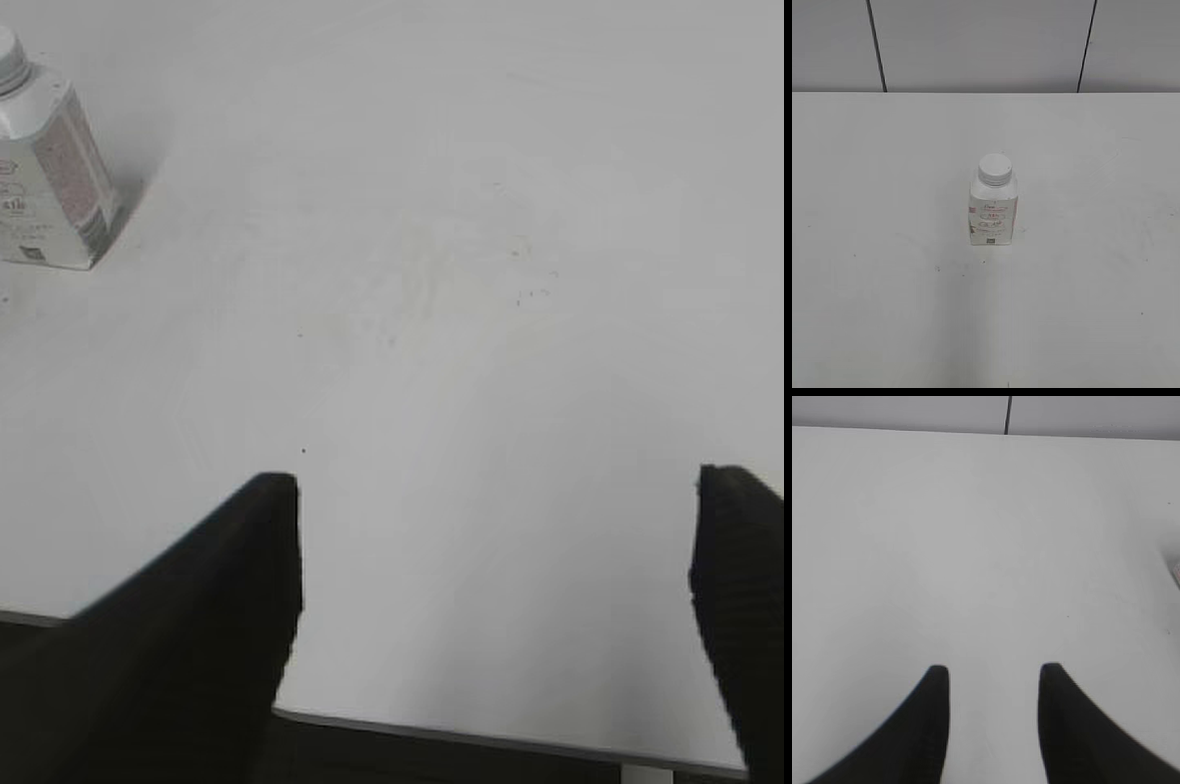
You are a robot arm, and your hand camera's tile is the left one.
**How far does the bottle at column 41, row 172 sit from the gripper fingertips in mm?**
352 millimeters.

